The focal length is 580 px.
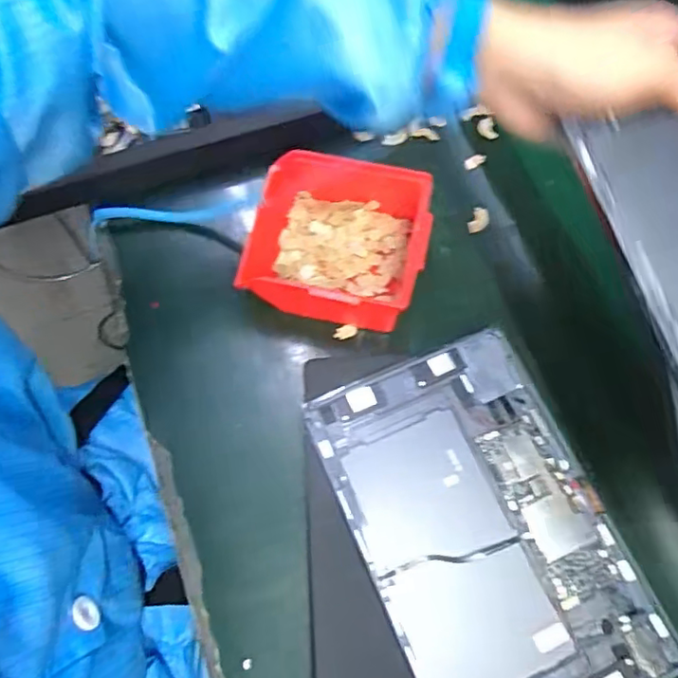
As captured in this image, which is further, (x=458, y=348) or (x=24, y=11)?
(x=458, y=348)

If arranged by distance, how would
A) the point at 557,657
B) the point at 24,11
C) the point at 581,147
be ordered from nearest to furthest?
the point at 24,11, the point at 581,147, the point at 557,657

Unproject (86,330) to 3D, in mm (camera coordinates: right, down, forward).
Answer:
(-491, -17, 1130)

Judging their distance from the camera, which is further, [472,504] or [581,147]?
[472,504]

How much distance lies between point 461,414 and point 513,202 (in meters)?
0.211

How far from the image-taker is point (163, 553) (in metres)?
0.526

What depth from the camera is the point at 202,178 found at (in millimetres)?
556

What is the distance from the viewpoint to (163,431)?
454mm

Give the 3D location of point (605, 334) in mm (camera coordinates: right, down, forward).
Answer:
(210, -4, 463)

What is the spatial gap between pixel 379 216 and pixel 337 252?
0.172 feet

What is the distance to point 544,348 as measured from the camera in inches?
18.91

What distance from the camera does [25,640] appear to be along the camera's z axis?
265mm

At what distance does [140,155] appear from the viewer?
50.7cm

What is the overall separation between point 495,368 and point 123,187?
361 mm

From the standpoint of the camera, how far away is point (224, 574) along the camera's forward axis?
16.45 inches

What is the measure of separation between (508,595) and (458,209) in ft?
1.056

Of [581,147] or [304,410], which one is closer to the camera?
[581,147]

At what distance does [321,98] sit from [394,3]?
67 mm

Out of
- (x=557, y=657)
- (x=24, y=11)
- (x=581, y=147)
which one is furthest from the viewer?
(x=557, y=657)

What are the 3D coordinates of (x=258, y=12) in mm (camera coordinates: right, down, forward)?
(-41, -167, 296)

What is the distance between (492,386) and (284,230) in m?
0.215

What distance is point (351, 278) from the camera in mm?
496

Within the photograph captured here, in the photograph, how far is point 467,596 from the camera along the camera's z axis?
1.308 feet
